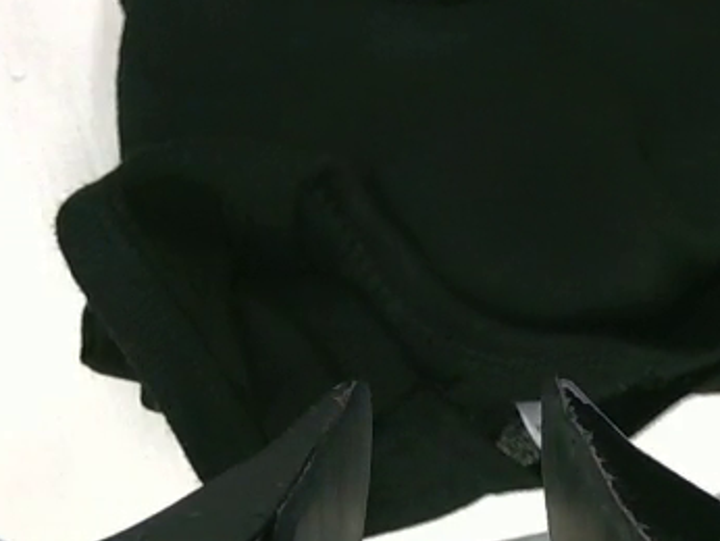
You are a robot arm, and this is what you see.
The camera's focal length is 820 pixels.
The spot at pixel x=202, y=11 appears at a camera distance of 19.9 cm.
Going straight from the spot at pixel x=11, y=53 to the spot at pixel x=519, y=169 covers 14.3 cm.
Between the spot at pixel x=687, y=498 and the spot at pixel x=286, y=279, the one that lies farther from the camera is the spot at pixel x=286, y=279.
The spot at pixel x=11, y=53 has a depth from the camera of 23.0 cm.
The spot at pixel x=377, y=429 sits 17.9 cm from the camera.
